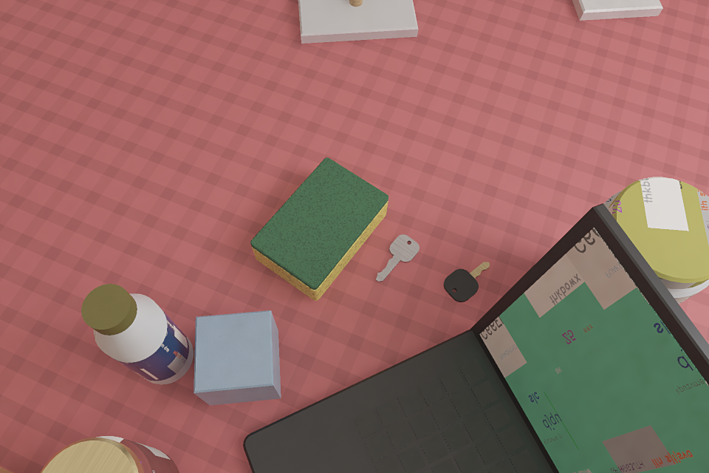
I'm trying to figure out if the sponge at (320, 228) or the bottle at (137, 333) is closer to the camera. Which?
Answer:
the bottle
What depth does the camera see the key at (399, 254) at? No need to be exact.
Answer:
around 0.51 metres
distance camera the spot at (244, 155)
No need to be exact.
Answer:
around 0.56 metres
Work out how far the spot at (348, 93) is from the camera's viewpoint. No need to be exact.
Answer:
around 0.59 metres
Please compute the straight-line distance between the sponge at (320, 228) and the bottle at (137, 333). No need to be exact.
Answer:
around 0.18 metres
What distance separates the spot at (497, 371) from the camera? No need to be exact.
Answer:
around 0.45 metres
